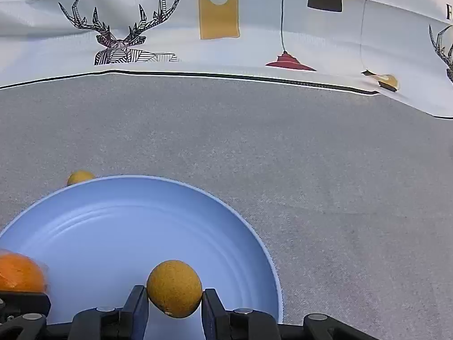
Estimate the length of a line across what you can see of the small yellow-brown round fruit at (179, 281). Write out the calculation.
Physical size ≈ 2.3 cm
Opposite edges: (159, 309), (191, 267)
Size in pixels = √((191 − 159)² + (309 − 267)²) = 53 px
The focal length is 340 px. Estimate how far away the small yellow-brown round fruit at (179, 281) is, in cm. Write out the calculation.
Depth = focal length × physical size / size in pixels = 340 × 2.3 / 53 = 14.8 cm
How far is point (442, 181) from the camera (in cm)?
28.2
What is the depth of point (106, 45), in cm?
46.5
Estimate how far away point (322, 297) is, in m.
0.212
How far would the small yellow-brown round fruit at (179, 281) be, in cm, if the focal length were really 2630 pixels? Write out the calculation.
Depth = focal length × physical size / size in pixels = 2630 × 2.3 / 53 = 114.1 cm
